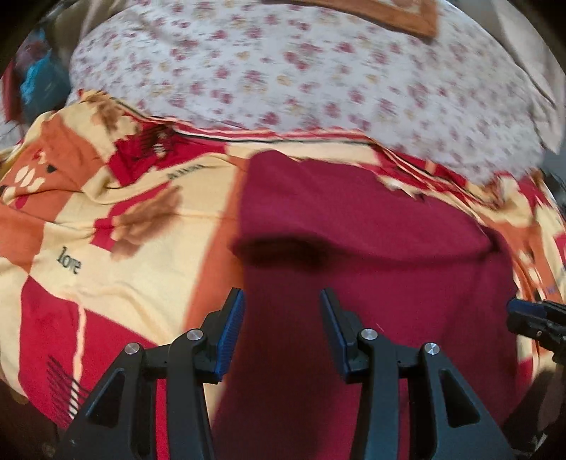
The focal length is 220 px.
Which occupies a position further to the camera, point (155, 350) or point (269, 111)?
point (269, 111)

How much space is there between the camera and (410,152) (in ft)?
1.206

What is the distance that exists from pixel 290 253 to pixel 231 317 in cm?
9.9

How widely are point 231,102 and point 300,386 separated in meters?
0.425

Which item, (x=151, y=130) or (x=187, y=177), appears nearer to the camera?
(x=187, y=177)

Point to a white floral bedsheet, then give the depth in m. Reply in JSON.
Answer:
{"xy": [301, 78], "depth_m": 0.319}

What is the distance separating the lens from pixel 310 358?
13.9 centimetres

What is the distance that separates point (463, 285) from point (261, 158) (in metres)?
0.283

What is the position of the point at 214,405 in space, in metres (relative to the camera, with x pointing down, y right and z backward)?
(0.119, -0.049, -0.114)

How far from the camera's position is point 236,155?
13.05 inches

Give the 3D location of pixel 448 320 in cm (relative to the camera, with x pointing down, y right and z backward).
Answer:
(8.4, 16.6, -16.1)

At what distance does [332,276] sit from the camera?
0.181 meters

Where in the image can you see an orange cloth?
(371, 13)

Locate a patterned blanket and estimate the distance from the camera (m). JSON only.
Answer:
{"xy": [105, 219], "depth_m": 0.212}

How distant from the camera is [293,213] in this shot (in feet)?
0.619

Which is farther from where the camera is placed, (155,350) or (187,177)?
(187,177)

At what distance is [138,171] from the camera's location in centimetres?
28.9

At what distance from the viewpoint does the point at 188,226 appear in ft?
0.702

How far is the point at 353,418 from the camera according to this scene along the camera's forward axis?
0.113 meters

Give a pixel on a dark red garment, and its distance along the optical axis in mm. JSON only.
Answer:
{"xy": [353, 226], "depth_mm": 205}
